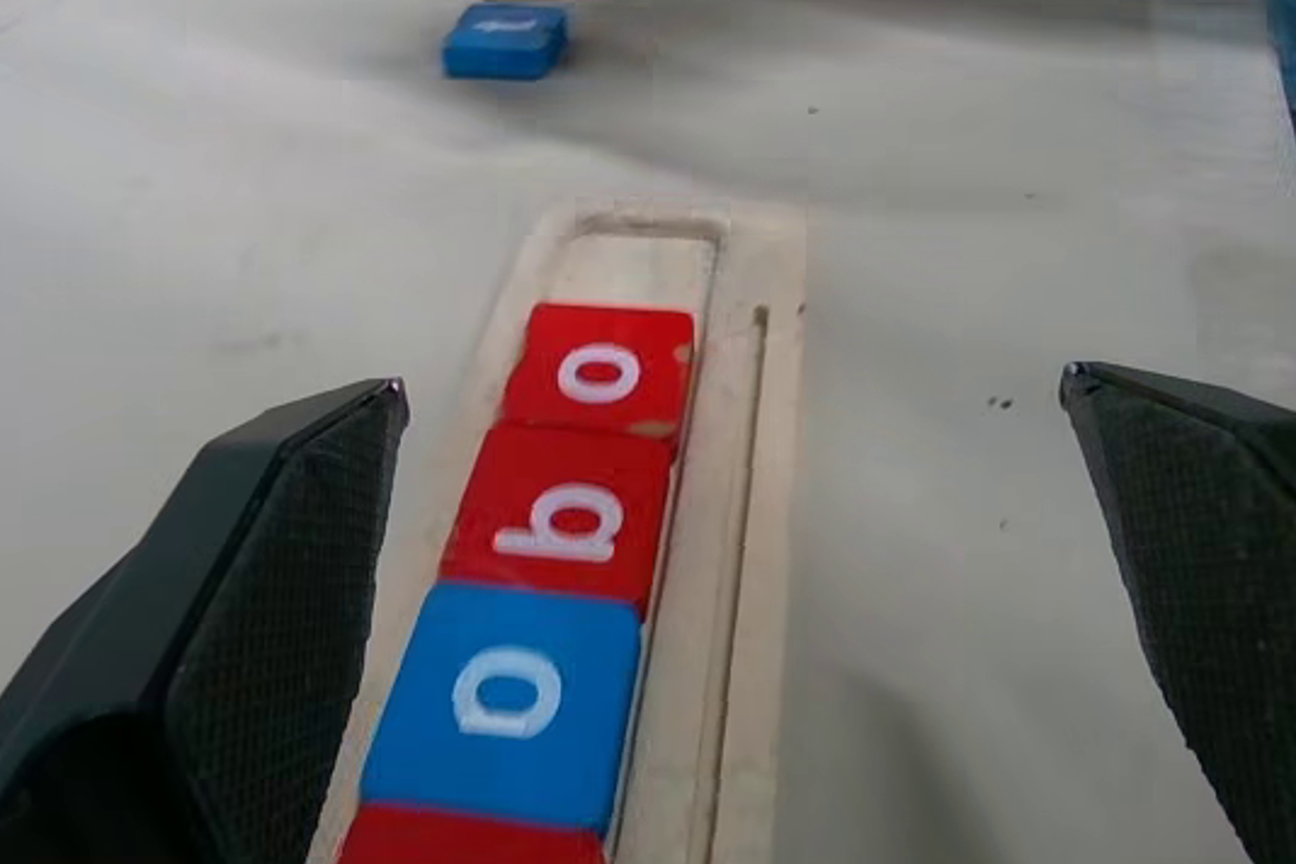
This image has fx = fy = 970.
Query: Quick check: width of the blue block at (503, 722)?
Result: 3cm
